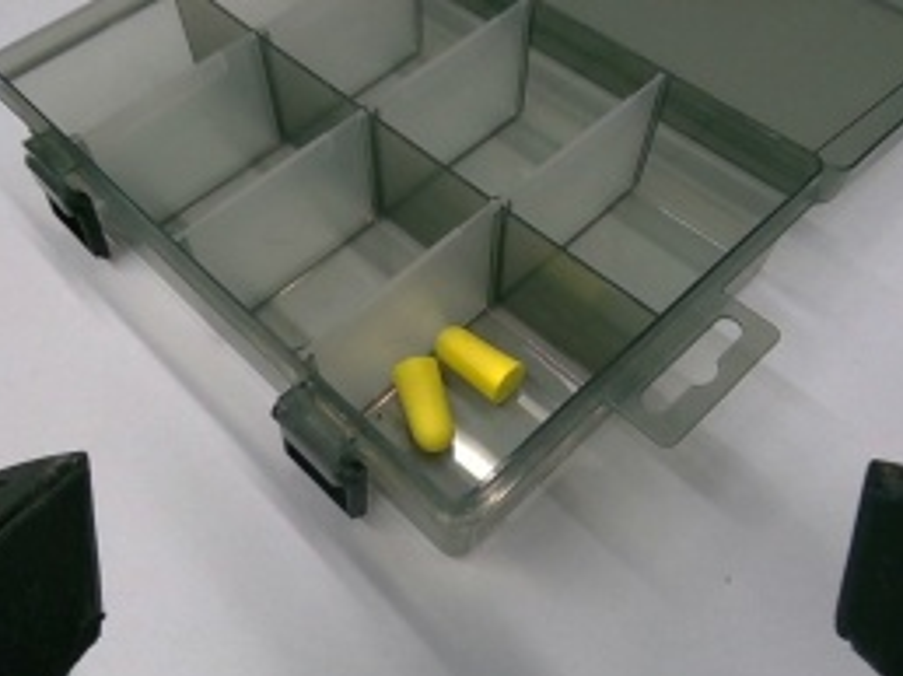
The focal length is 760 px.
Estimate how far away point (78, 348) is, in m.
0.223
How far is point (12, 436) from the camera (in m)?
0.210
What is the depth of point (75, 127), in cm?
25.0
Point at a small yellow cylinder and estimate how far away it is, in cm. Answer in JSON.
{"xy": [477, 359], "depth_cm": 19.6}
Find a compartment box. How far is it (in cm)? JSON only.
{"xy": [393, 166], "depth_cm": 20.8}
